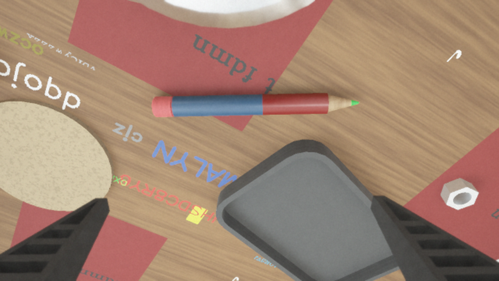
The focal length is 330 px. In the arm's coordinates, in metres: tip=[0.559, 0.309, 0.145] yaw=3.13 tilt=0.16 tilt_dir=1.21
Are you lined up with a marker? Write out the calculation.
Marker: at (248, 104)
Spot straight below the gripper: (250, 76)
Gap right in the picture ≈ -0.001 m
Gap up in the picture ≈ -0.013 m
Picture right, in the arm's axes = (cos(yaw), sin(yaw)) = (cos(3.13), sin(3.13)) = (-1.000, 0.012)
Picture up, in the arm's axes = (-sin(yaw), cos(yaw)) = (-0.012, -1.000)
Move = gap right × picture right + gap up × picture up = -0.001 × (-1.000, 0.012) + (-0.013) × (-0.012, -1.000) = (0.001, 0.013) m
Target = tip + move = (0.559, 0.309) + (0.001, 0.013) = (0.560, 0.322) m
Distance to move = √(0.001² + 0.013²) = 0.013 m
Lined up (within 0.02 m)? 0.013 < 0.02, so yes
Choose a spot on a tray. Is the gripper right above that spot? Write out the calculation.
Tray: at (307, 216)
Spot straight below the gripper: (250, 76)
Gap right in the picture ≈ 0.046 m
Gap up in the picture ≈ -0.116 m
Picture right, in the arm's axes = (cos(yaw), sin(yaw)) = (cos(3.13), sin(3.13)) = (-1.000, 0.012)
Picture up, in the arm's axes = (-sin(yaw), cos(yaw)) = (-0.012, -1.000)
Move = gap right × picture right + gap up × picture up = 0.046 × (-1.000, 0.012) + (-0.116) × (-0.012, -1.000) = (-0.045, 0.117) m
Target = tip + move = (0.559, 0.309) + (-0.045, 0.117) = (0.514, 0.426) m
Distance to move = √((-0.045)² + 0.117²) = 0.125 m
Lined up (within 0.02 m)? 0.125 ≥ 0.02, so no
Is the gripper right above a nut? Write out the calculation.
Nut: at (461, 198)
Spot straight below the gripper: (250, 76)
Gap right in the picture ≈ 0.157 m
Gap up in the picture ≈ -0.091 m
Picture right, in the arm's axes = (cos(yaw), sin(yaw)) = (cos(3.13), sin(3.13)) = (-1.000, 0.012)
Picture up, in the arm's axes = (-sin(yaw), cos(yaw)) = (-0.012, -1.000)
Move = gap right × picture right + gap up × picture up = 0.157 × (-1.000, 0.012) + (-0.091) × (-0.012, -1.000) = (-0.156, 0.093) m
Target = tip + move = (0.559, 0.309) + (-0.156, 0.093) = (0.403, 0.402) m
Distance to move = √((-0.156)² + 0.093²) = 0.182 m
Lined up (within 0.02 m)? 0.182 ≥ 0.02, so no
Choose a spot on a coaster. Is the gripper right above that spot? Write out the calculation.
Coaster: at (51, 156)
Spot straight below the gripper: (250, 76)
Gap right in the picture ≈ -0.141 m
Gap up in the picture ≈ -0.062 m
Picture right, in the arm's axes = (cos(yaw), sin(yaw)) = (cos(3.13), sin(3.13)) = (-1.000, 0.012)
Picture up, in the arm's axes = (-sin(yaw), cos(yaw)) = (-0.012, -1.000)
Move = gap right × picture right + gap up × picture up = -0.141 × (-1.000, 0.012) + (-0.062) × (-0.012, -1.000) = (0.142, 0.060) m
Target = tip + move = (0.559, 0.309) + (0.142, 0.060) = (0.701, 0.369) m
Distance to move = √(0.142² + 0.060²) = 0.154 m
Lined up (within 0.02 m)? 0.154 ≥ 0.02, so no
